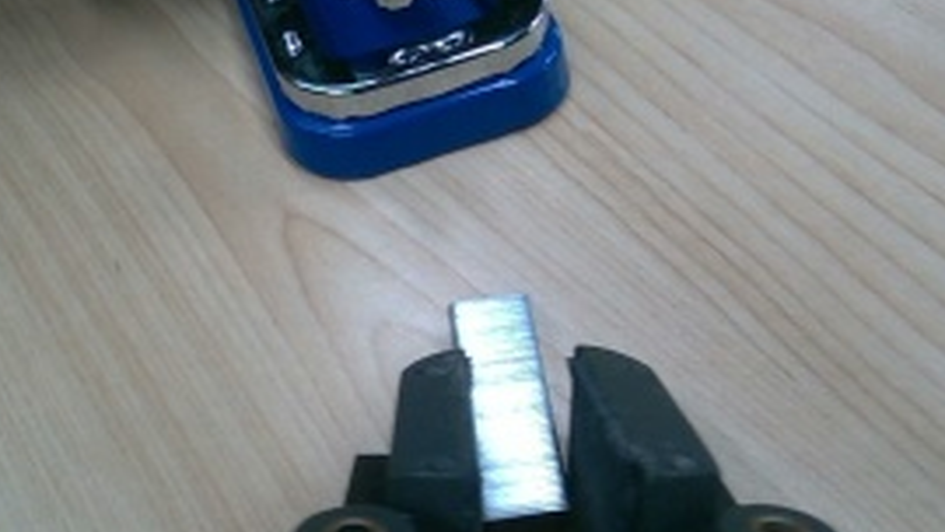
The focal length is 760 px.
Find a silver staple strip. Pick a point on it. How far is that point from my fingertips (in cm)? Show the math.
Where the fingertips would meet: pixel (520, 421), depth ≈ 11.2 cm
Silver staple strip: pixel (491, 320), depth ≈ 10.0 cm
Ahead = object depth − fingertip depth = 10.0 − 11.2 = -1.2 cm
Right of the fingertips ≈ -0.5 cm
Down from the fingertips ≈ -1.4 cm
Distance = √(ahead² + right² + down²) = √((-1.2)² + (-0.5)² + (-1.4)²) = 1.9 cm
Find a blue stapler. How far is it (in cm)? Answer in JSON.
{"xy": [407, 47], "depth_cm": 13.5}
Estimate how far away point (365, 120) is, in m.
0.136
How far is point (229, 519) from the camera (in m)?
0.111
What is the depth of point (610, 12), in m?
0.163
